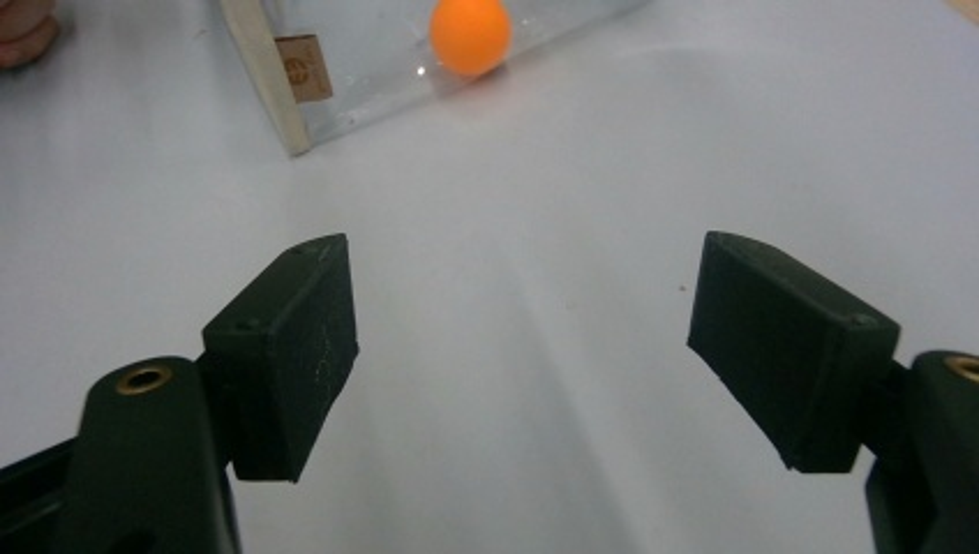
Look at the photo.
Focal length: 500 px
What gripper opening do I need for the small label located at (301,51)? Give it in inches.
0.7
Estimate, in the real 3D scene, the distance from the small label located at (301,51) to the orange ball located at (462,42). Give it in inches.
2.9
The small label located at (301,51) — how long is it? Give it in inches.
1.2
